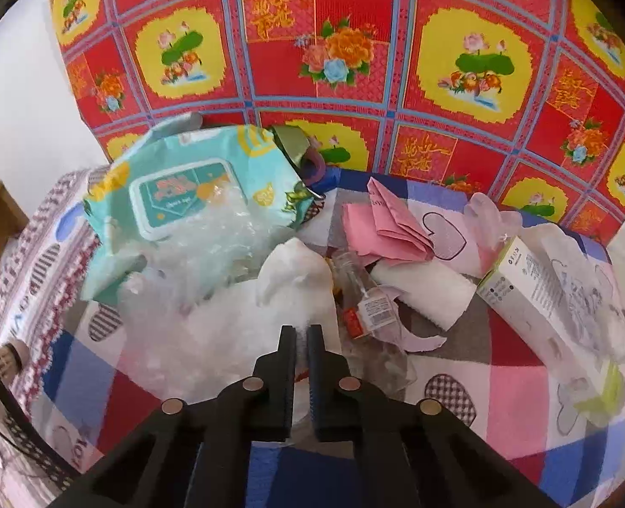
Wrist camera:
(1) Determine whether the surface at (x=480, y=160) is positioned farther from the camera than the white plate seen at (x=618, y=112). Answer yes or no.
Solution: I can't find the white plate in this picture.
